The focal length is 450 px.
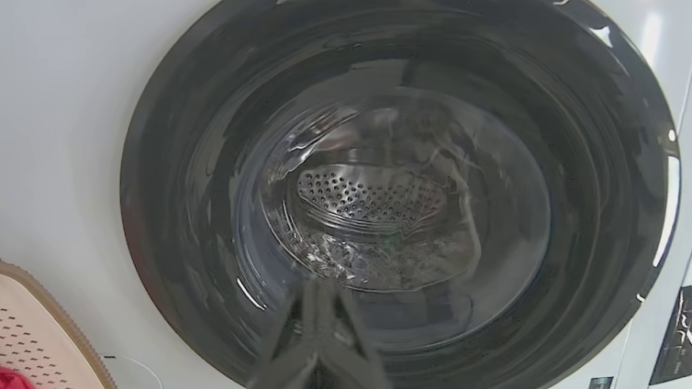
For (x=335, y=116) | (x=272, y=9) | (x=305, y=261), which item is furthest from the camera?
(x=305, y=261)

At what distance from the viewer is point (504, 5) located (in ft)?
1.062

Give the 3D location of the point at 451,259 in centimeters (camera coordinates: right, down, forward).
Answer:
(11.4, 7.2, 49.6)

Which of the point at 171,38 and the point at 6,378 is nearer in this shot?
the point at 171,38

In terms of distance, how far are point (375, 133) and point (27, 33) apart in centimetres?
31.6

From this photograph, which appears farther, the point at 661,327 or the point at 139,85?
the point at 661,327

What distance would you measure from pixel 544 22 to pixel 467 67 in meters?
0.060

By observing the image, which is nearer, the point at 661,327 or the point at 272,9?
the point at 272,9

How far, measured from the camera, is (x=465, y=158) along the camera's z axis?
0.434 meters

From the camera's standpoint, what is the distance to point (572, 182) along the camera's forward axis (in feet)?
1.314

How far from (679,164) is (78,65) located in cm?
51.0

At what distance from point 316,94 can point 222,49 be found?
85 mm

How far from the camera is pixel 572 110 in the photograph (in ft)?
1.193

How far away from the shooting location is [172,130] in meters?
0.381

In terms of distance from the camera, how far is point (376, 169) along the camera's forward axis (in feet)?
1.485

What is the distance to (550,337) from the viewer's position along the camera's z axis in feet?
1.495

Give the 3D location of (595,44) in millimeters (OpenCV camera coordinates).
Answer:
(176, -106, 331)

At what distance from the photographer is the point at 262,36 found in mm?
338

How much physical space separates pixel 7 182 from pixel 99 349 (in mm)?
252

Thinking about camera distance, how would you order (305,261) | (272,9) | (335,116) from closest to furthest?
(272,9) < (335,116) < (305,261)

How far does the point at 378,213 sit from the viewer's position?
479 mm

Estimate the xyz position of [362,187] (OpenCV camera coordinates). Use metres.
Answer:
(0.015, -0.007, 0.465)

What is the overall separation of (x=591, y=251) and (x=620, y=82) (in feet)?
0.515
